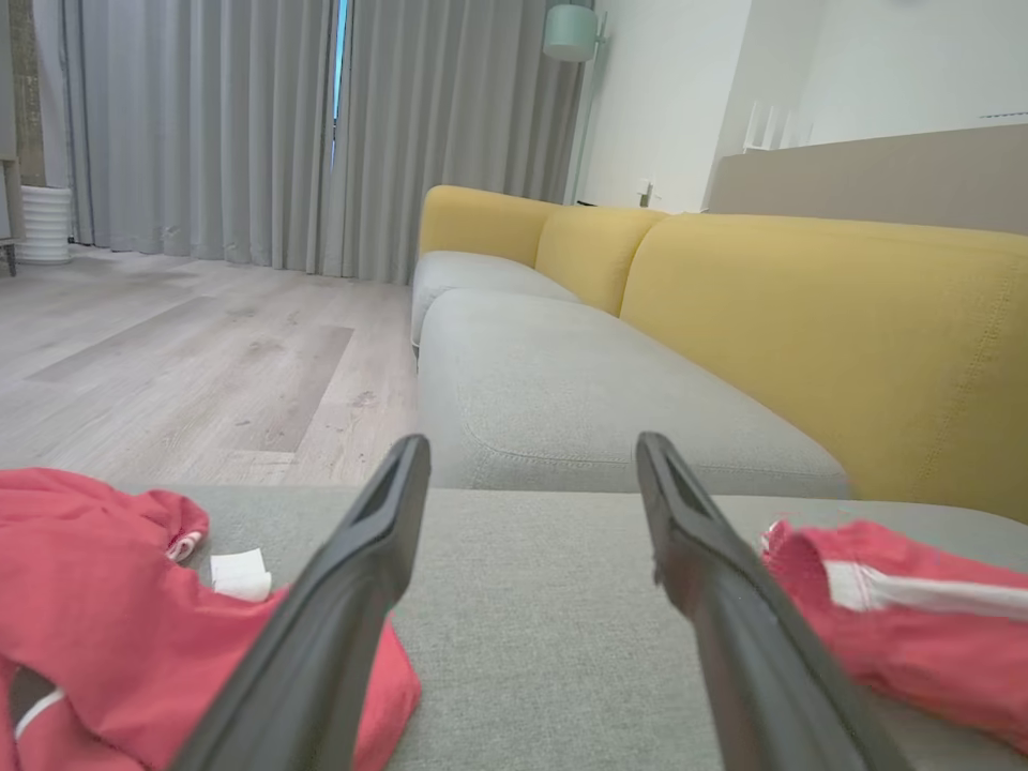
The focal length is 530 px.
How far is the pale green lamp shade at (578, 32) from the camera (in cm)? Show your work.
True size: about 29.6 cm
Edge pixels: (543, 31), (598, 34)
Apparent size = sqrt((598 - 543)^2 + (34 - 31)^2) = 55 px
Depth = focal length * true size / apparent size = 530 * 29.6 / 55 = 285.2 cm
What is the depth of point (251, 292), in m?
2.555
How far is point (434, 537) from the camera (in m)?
0.328
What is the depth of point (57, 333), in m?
1.593
